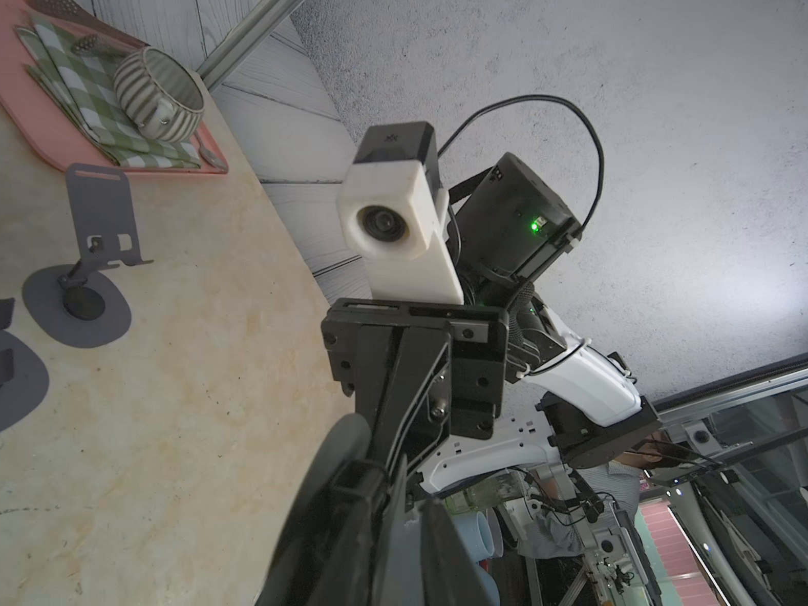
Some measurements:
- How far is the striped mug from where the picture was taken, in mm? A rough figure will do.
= 438
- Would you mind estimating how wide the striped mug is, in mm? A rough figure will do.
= 105
